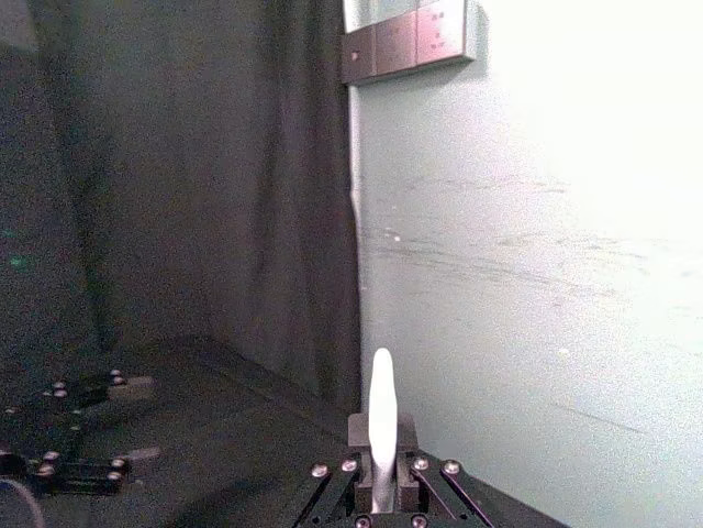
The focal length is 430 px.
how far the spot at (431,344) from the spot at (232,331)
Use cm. 39.2 cm
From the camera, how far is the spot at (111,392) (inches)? 14.4 in
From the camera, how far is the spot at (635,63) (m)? 0.532 m
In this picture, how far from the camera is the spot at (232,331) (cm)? 86.5 cm
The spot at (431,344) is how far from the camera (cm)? 81.7 cm
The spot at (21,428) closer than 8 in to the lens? no
